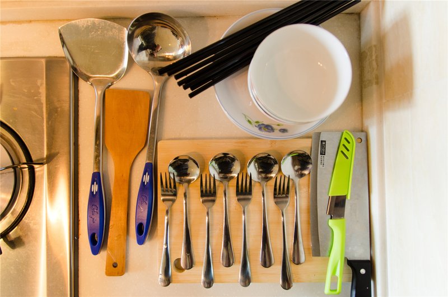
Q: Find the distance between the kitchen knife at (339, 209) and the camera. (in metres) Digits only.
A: 0.578
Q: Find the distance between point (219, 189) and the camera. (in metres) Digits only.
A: 0.604
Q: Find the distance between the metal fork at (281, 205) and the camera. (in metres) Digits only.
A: 0.591
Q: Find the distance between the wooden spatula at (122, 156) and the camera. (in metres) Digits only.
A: 0.603
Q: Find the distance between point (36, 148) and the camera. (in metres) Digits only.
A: 0.616
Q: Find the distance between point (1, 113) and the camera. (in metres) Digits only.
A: 0.625
